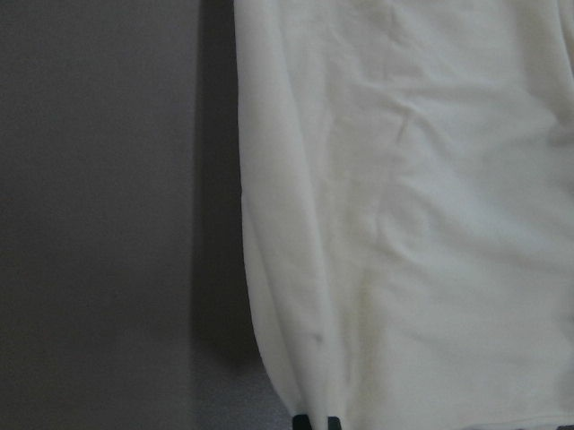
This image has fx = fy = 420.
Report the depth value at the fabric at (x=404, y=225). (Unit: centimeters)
19.7cm.

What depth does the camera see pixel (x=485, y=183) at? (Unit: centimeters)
21.6cm.

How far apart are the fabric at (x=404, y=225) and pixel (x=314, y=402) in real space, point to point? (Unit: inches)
3.6in.

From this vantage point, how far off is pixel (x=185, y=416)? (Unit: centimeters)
16.9cm.

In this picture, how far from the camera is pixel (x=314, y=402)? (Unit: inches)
5.7in.

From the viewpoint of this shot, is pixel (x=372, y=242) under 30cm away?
Yep.

